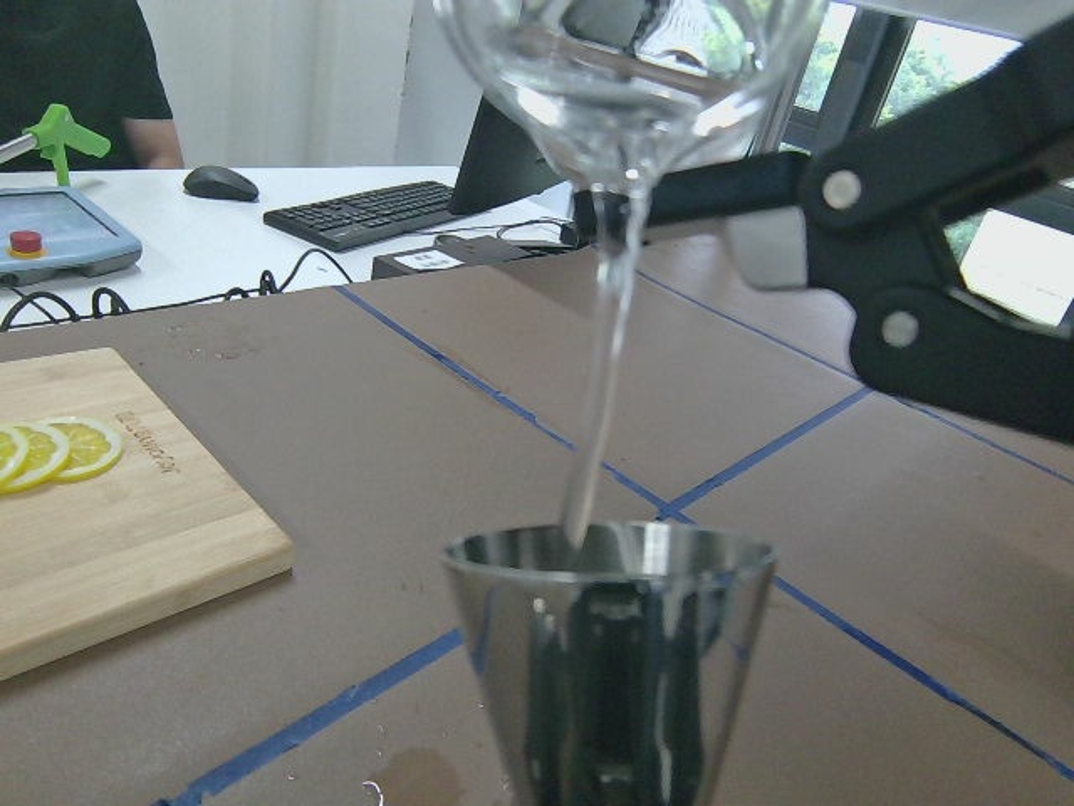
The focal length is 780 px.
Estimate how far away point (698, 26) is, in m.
0.10
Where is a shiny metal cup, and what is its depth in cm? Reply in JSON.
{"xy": [609, 650], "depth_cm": 9.5}
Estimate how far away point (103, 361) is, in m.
0.51
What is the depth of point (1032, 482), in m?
0.71
